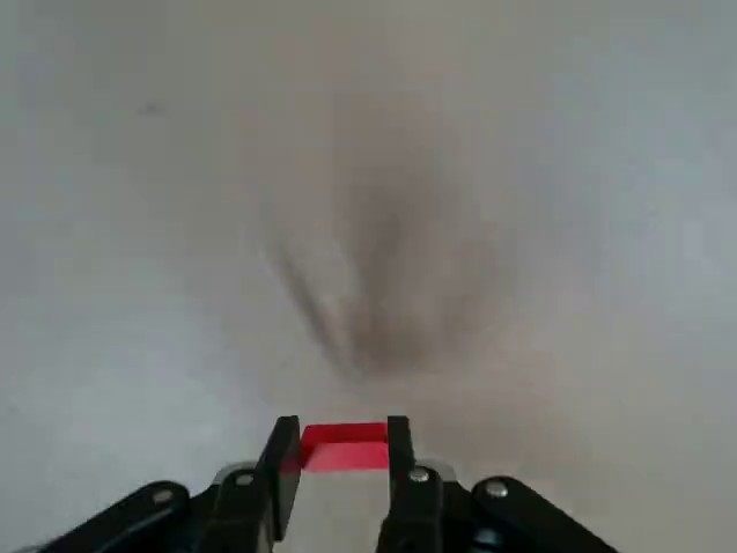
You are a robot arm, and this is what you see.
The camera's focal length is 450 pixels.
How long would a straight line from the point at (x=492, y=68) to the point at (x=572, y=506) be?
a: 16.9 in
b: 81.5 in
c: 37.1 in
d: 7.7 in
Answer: d
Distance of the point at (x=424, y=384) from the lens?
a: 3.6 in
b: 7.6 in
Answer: b
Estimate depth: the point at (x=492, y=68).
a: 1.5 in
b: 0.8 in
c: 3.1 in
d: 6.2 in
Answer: d
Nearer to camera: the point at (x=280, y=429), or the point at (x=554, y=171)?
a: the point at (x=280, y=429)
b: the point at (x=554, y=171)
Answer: a
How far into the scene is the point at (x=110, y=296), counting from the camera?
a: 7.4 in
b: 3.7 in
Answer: a
